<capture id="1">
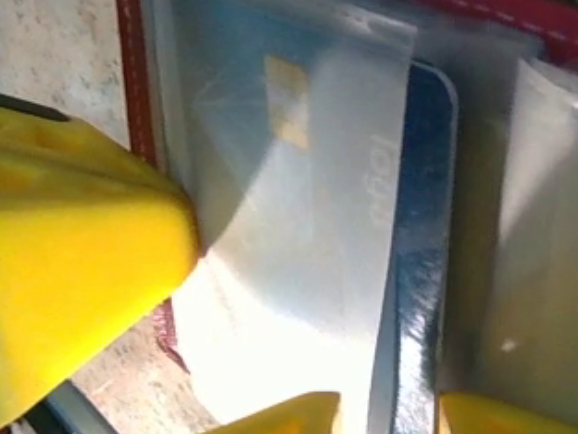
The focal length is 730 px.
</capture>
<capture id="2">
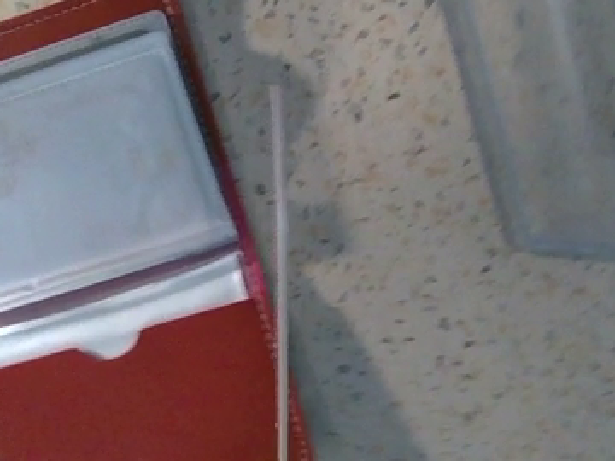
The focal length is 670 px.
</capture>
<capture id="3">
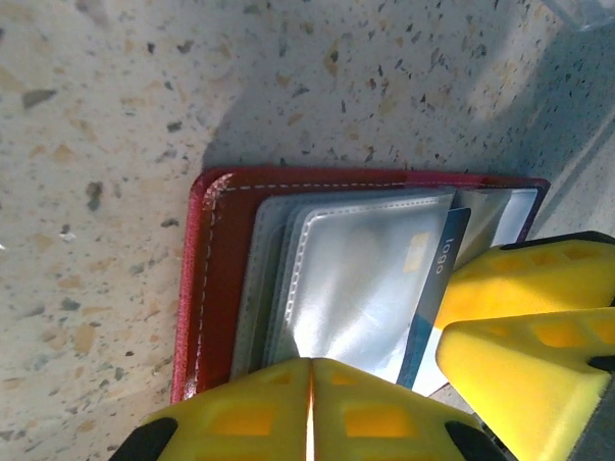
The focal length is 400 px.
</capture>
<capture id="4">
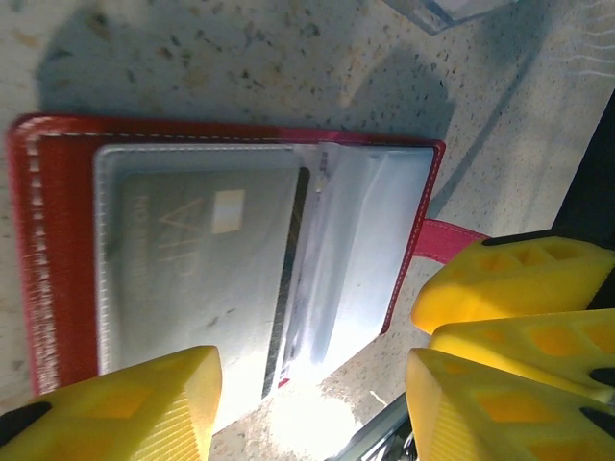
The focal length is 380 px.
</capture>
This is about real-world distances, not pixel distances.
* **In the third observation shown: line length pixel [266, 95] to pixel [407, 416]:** 2 inches.
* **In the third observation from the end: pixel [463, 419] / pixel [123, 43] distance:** 6 inches.
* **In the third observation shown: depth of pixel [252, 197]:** 3 inches.
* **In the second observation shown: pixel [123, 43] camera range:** 7 inches.
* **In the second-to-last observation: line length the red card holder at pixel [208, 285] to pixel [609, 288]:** 5 inches.
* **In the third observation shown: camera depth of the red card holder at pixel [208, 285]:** 3 inches.
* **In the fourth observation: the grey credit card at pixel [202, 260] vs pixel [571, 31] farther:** Pixel [571, 31].
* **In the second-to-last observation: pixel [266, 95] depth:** 3 inches.
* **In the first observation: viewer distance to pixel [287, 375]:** 5 inches.
